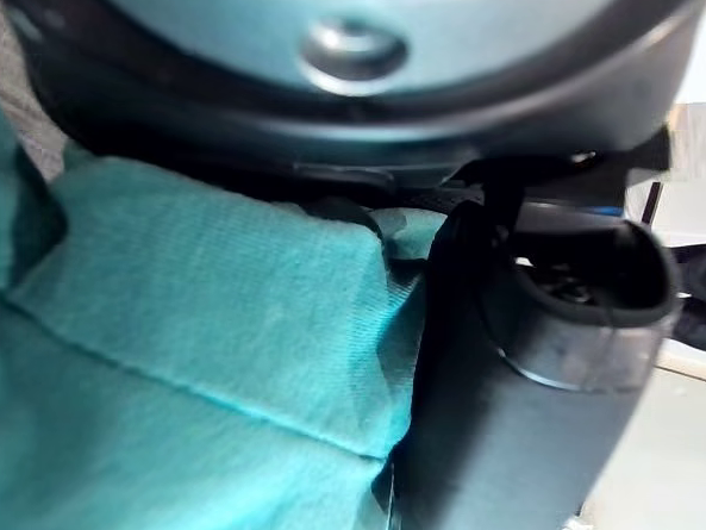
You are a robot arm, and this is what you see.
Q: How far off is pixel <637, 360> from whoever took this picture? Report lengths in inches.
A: The camera is 1.8 in from pixel <637, 360>.
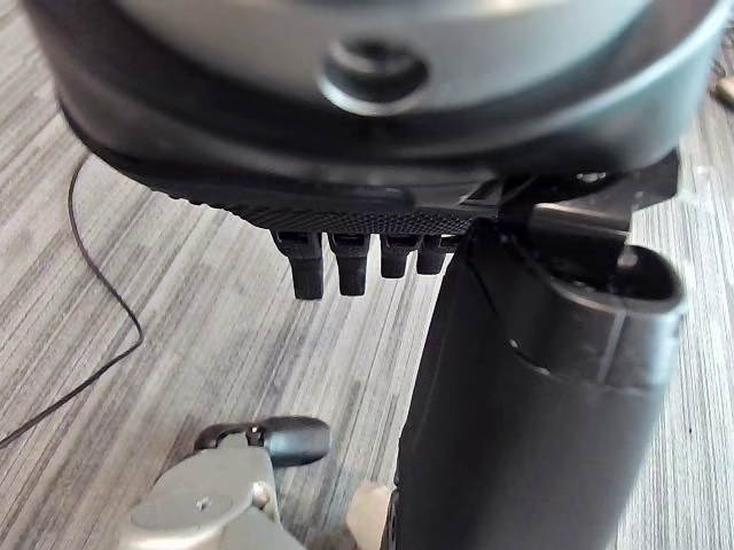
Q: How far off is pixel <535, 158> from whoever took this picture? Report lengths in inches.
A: The camera is 1.8 in from pixel <535, 158>.
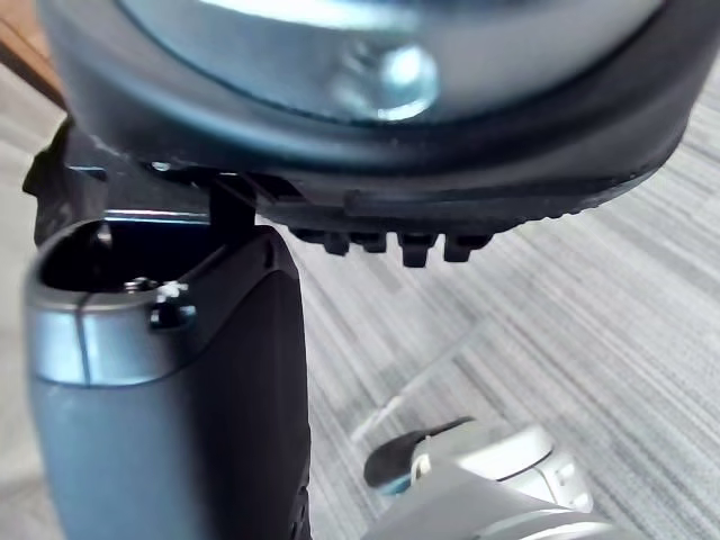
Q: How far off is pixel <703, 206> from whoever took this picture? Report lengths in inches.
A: The camera is 20.7 in from pixel <703, 206>.
